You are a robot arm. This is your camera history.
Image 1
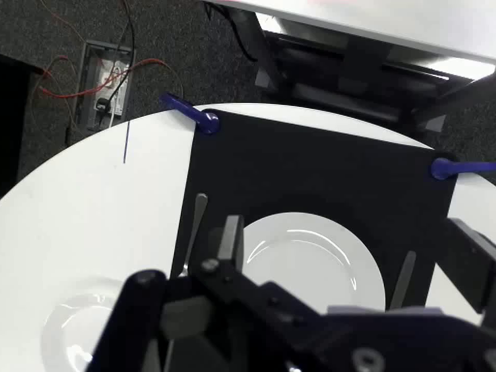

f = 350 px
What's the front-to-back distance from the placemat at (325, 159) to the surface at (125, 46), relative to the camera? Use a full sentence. The depth of the surface at (125, 46) minus the depth of the placemat at (325, 159) comes out to 0.85 meters.
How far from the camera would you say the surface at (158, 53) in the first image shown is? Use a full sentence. The distance from the camera to the surface at (158, 53) in the first image shown is 1.33 meters.
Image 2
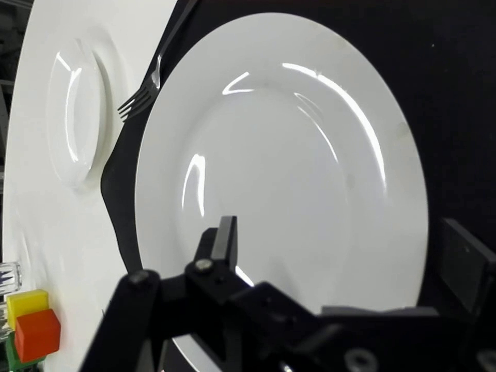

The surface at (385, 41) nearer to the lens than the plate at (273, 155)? yes
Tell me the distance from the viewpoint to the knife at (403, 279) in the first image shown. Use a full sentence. From where the picture was taken, the knife at (403, 279) in the first image shown is about 0.48 meters away.
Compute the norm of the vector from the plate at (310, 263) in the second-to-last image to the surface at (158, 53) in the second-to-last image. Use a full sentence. The real-world distance between the plate at (310, 263) in the second-to-last image and the surface at (158, 53) in the second-to-last image is approximately 1.10 meters.
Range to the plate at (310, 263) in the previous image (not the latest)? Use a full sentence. The plate at (310, 263) in the previous image (not the latest) has a depth from the camera of 0.50 meters.
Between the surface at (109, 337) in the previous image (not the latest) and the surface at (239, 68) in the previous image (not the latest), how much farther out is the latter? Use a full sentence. The depth of the surface at (239, 68) in the previous image (not the latest) exceeds that of the surface at (109, 337) in the previous image (not the latest) by 1.18 meters.
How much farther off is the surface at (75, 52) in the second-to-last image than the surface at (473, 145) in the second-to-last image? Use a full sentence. The surface at (75, 52) in the second-to-last image is more remote from the camera than the surface at (473, 145) in the second-to-last image by 0.24 meters.
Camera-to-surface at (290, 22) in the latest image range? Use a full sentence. The depth of the surface at (290, 22) in the latest image is 0.20 meters.
